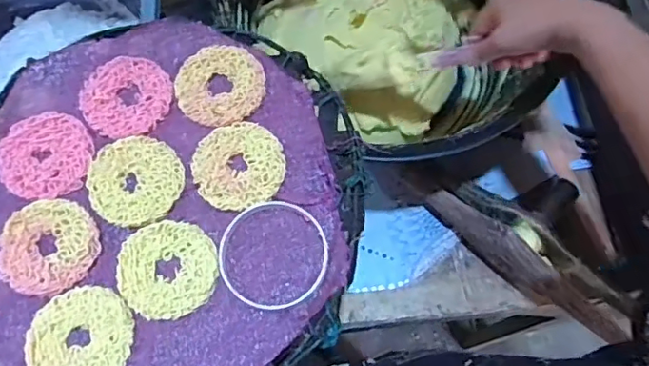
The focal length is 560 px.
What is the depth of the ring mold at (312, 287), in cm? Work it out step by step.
Edge pixels: (217, 254), (329, 255)
True size ≈ 9.1 cm
Size in pixels = √((329 − 217)² + (255 − 254)²) = 112 px
Distance from the camera = focal length × true size / size in pixels = 560 × 9.1 / 112 = 45.5 cm
